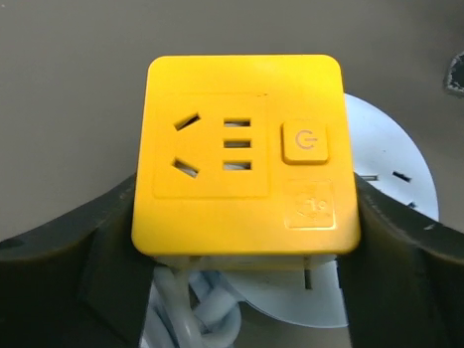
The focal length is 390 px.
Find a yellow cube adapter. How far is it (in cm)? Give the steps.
Location: (244, 181)
Edge pixels: (139, 161), (352, 161)
Size in the image = 352 - 139 = 213 px
Real size: about 5.6 cm
Distance from the camera = focal length * real size / size in the image = 390 * 5.6 / 213 = 10.3 cm
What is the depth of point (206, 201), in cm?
9.8
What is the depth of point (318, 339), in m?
0.166
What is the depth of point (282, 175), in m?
0.101
